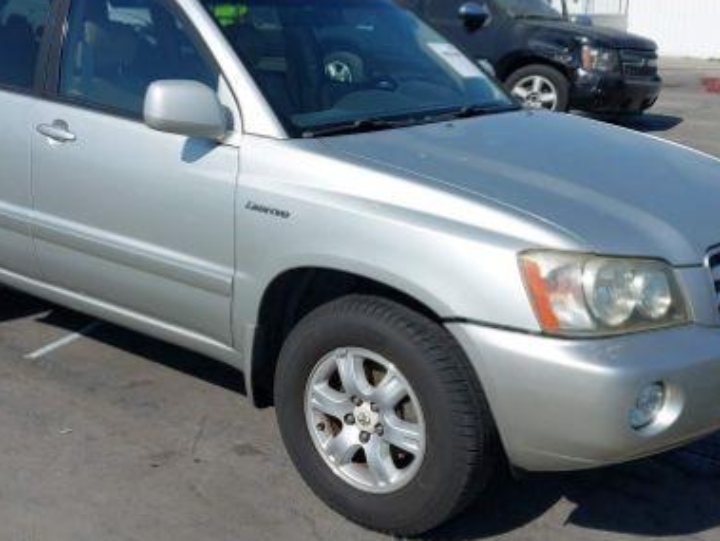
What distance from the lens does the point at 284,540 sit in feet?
11.1

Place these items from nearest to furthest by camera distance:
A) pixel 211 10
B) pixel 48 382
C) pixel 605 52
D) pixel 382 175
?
pixel 382 175
pixel 211 10
pixel 48 382
pixel 605 52

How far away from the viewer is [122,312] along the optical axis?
4.17 metres

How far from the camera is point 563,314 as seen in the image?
298cm

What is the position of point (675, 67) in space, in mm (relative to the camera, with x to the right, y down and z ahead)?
(9753, -6293, 32435)

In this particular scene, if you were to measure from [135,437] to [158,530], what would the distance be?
0.75 m

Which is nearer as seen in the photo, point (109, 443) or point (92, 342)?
point (109, 443)

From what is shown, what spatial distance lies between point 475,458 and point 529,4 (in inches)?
444

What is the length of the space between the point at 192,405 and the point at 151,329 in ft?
1.55

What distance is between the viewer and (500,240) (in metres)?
3.04

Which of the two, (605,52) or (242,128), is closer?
(242,128)

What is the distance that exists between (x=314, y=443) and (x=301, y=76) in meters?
1.41

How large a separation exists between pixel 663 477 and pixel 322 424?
137 centimetres

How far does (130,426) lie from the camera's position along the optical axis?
4184mm

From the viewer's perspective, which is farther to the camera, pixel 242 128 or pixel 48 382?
pixel 48 382

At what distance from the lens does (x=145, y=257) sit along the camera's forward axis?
394 centimetres

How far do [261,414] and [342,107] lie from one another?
4.44ft

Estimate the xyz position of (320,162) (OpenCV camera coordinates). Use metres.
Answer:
(-0.13, -0.36, 3.44)

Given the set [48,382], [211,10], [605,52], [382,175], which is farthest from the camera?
[605,52]

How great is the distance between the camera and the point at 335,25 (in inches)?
173

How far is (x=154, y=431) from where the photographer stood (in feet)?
13.6

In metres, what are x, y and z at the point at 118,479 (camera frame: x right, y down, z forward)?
(-0.89, 0.77, 3.74)

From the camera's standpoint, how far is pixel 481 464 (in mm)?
3157
